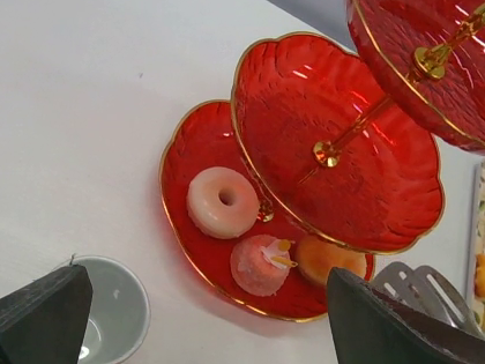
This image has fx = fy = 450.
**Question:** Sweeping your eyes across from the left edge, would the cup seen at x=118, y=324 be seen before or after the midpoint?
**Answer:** before

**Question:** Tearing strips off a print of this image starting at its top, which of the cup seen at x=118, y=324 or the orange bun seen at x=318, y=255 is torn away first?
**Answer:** the orange bun

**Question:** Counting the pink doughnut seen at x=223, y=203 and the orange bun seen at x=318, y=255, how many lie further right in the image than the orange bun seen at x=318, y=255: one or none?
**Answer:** none

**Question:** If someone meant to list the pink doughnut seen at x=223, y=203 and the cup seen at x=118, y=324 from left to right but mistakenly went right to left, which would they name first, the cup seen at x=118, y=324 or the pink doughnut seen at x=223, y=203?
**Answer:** the pink doughnut

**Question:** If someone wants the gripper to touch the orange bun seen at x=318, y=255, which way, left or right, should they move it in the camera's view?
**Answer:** right

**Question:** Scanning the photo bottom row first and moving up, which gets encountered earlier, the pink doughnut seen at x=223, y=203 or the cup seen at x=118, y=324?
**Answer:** the cup

